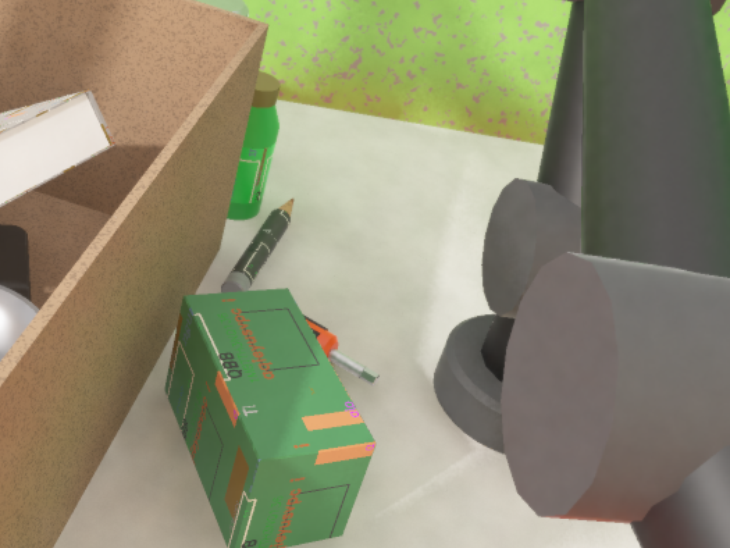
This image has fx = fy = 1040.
### Taking 30cm as the threshold, is pixel (358, 394) beyond it from the camera? Answer yes or no.
yes

### Could you figure out which of pixel (255, 66) and the box at (266, 420) is farther away?
pixel (255, 66)

### What distance is pixel (109, 306) from the camera at (centimeters)? Round it. Number only.
45

